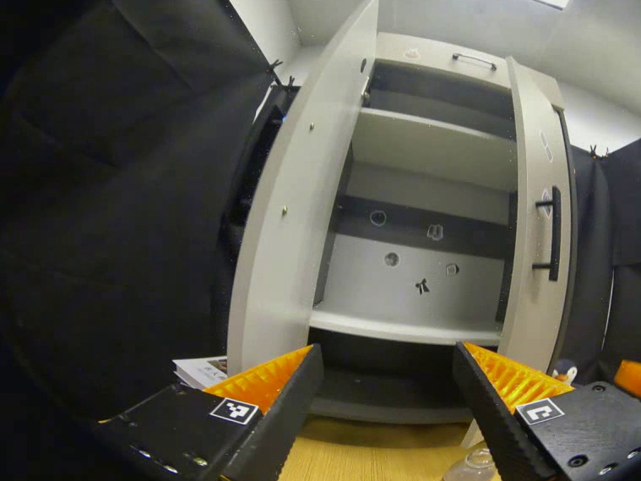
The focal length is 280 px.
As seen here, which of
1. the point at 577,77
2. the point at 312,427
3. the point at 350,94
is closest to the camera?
the point at 350,94

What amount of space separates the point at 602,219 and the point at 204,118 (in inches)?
69.54

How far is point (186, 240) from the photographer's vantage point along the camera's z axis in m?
0.875

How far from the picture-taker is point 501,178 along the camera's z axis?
0.582m

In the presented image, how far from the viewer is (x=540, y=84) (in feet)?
1.290

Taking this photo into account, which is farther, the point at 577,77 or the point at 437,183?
the point at 577,77

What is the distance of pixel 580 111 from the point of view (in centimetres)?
118.2

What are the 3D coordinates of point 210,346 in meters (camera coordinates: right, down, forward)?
(-0.477, 0.473, 0.973)

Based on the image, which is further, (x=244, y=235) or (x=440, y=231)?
(x=440, y=231)

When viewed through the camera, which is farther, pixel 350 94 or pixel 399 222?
pixel 399 222

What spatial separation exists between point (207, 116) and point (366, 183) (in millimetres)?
679

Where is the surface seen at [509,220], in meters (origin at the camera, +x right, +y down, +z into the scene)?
(0.521, -0.062, 0.630)

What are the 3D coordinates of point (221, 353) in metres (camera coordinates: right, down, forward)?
(-0.455, 0.532, 1.021)

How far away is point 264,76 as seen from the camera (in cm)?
112.8

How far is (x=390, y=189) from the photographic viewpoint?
0.696 metres

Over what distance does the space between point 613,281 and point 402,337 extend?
125.2 cm

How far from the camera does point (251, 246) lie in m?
0.170

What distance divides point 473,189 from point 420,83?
0.362 meters

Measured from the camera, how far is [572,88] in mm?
1195

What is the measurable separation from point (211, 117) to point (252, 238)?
95.9 centimetres

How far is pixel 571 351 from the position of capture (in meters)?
0.750

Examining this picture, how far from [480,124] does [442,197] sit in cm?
25.1

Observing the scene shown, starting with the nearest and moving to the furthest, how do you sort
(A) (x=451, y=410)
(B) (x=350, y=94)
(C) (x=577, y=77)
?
(B) (x=350, y=94) → (A) (x=451, y=410) → (C) (x=577, y=77)
